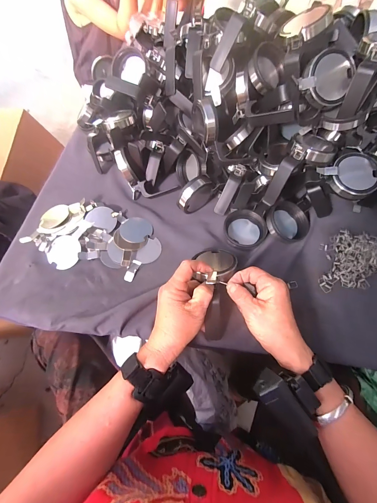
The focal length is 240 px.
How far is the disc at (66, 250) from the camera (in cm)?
40.3
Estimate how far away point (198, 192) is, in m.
0.409
